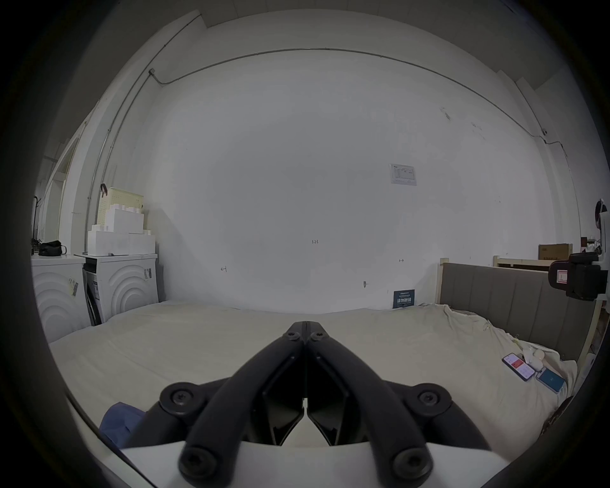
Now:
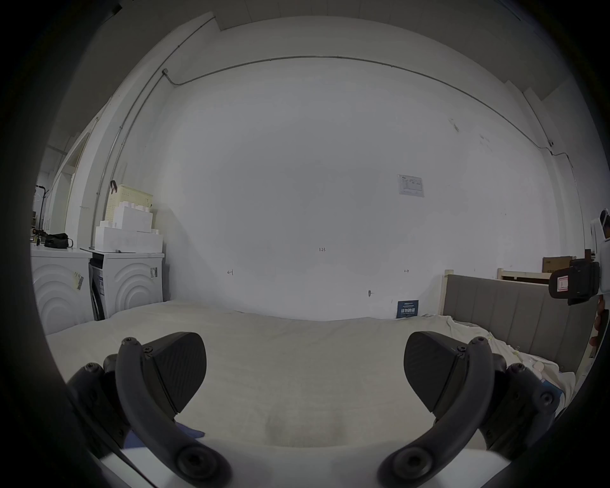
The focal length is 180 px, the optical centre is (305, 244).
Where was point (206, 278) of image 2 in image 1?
[200, 276]
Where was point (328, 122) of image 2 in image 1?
[317, 114]
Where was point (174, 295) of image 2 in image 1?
[169, 295]
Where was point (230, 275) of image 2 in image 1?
[223, 272]
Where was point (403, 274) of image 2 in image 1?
[397, 263]
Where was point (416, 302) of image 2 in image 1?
[412, 291]
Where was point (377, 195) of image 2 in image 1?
[368, 185]
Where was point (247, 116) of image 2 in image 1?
[234, 111]
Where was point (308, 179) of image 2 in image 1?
[298, 171]
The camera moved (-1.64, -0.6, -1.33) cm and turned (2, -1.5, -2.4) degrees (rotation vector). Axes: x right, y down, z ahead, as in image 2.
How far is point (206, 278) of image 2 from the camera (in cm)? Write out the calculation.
In image 1: (200, 276)
Lens distortion: too large to triangulate
Depth by eye ≈ 122.6 cm
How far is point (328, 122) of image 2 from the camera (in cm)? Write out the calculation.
In image 1: (317, 114)
Lens distortion: too large to triangulate
Depth by eye ≈ 123.6 cm
